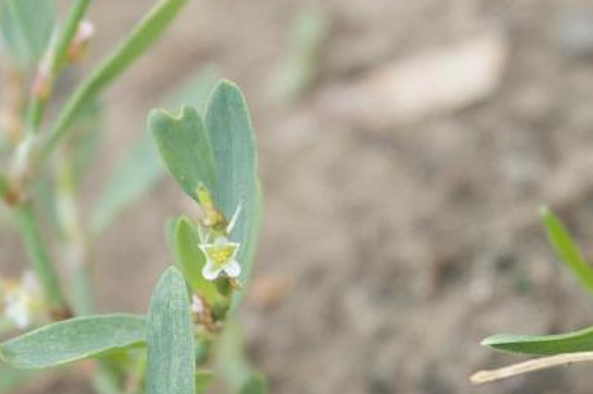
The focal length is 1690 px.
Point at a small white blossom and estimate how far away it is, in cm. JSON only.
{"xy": [23, 300], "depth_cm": 18.1}
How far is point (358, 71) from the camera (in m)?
0.264
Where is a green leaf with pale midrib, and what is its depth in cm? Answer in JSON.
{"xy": [170, 368], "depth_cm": 14.5}
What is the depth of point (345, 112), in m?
0.256
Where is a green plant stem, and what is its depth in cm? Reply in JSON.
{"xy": [5, 197], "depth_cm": 18.0}
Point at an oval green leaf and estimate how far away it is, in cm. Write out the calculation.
Position in the image: (235, 165)
Endpoints: (223, 81), (246, 282)
Size in the image = sqrt((246 - 223)**2 + (282 - 81)**2) = 202 px
True size ~ 1.8 cm
Depth = focal length * true size / size in the image = 1690 * 1.8 / 202 = 15.1 cm
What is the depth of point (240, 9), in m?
0.293
